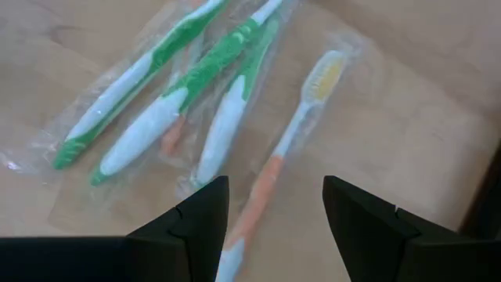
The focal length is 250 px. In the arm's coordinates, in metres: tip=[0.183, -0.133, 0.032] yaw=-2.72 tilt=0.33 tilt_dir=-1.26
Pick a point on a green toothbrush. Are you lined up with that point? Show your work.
Green toothbrush: at (131, 82)
Going straight down, the gripper lands at: (267, 171)
Offset right in the picture ~ -0.075 m
Offset up in the picture ~ 0.050 m
Picture right, in the arm's axes = (cos(yaw), sin(yaw)) = (cos(-2.72), sin(-2.72)) = (-0.912, -0.409)
Picture up, in the arm's axes = (-sin(yaw), cos(yaw)) = (0.409, -0.912)
Move = offset right * picture right + offset up * picture up = -0.075 * (-0.912, -0.409) + 0.050 * (0.409, -0.912) = (0.089, -0.015) m
New position = tip + move = (0.183, -0.133) + (0.089, -0.015) = (0.272, -0.148) m
Distance to move = sqrt(0.089**2 + (-0.015)**2) = 0.090 m
Lined up (within 0.02 m)? 0.090 >= 0.02, so no
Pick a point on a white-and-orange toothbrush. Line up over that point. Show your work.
White-and-orange toothbrush: at (322, 79)
Going straight down, the gripper lands at: (267, 171)
Offset right in the picture ~ 0.033 m
Offset up in the picture ~ 0.054 m
Picture right, in the arm's axes = (cos(yaw), sin(yaw)) = (cos(-2.72), sin(-2.72)) = (-0.912, -0.409)
Picture up, in the arm's axes = (-sin(yaw), cos(yaw)) = (0.409, -0.912)
Move = offset right * picture right + offset up * picture up = 0.033 * (-0.912, -0.409) + 0.054 * (0.409, -0.912) = (-0.008, -0.063) m
New position = tip + move = (0.183, -0.133) + (-0.008, -0.063) = (0.175, -0.196) m
Distance to move = sqrt((-0.008)**2 + (-0.063)**2) = 0.064 m
Lined up before moving (within 0.02 m)? 0.064 >= 0.02, so no
